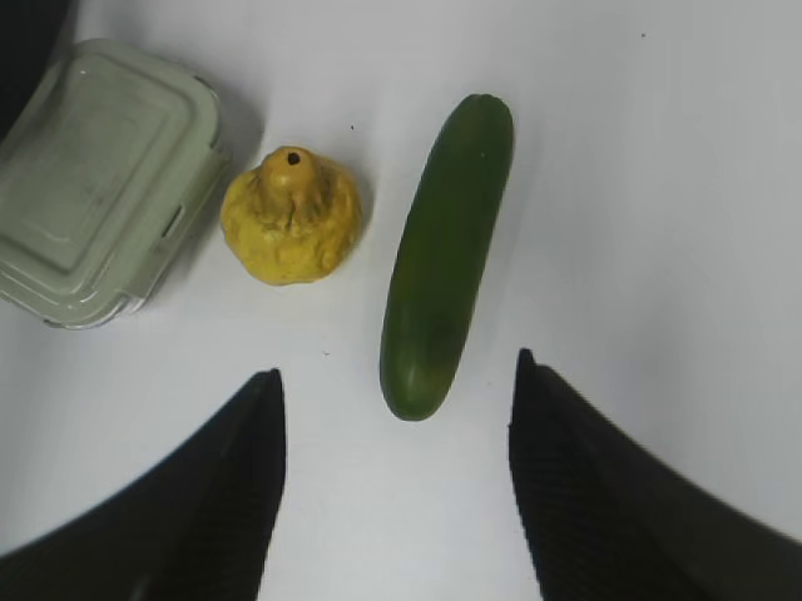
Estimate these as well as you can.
Query: What would you say the width of the pear is?
Result: About 0.071 m.
Query: Measure the straight-line distance from the pear located at column 291, row 217 to the lunch box located at column 102, row 175.
Result: About 0.100 m.
Query: What distance separates the lunch box from the camera?
Result: About 0.307 m.
